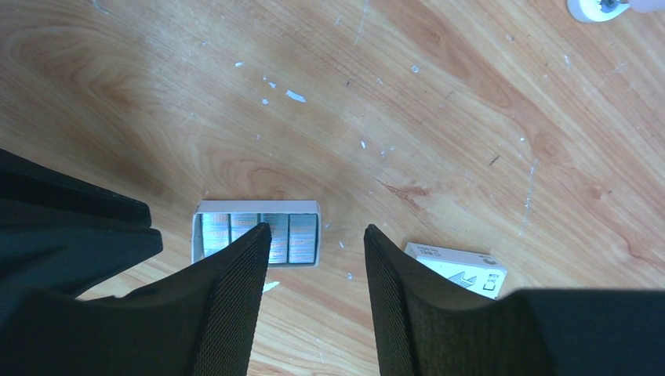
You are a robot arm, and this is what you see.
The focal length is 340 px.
Which one is deeper in the image, pixel (167, 244) or pixel (343, 291)?
pixel (343, 291)
Is pixel (67, 239) less than 2 in from the camera?
no
Measure how much further back pixel (203, 92) is relative to pixel (167, 294).
2.7 in
Let me check the distance from pixel (167, 294) to pixel (203, 92).
3.7 in
Give me the range from the camera to pixel (194, 229).
5.9 in
For this image, determine the depth of pixel (153, 67).
5.3 in
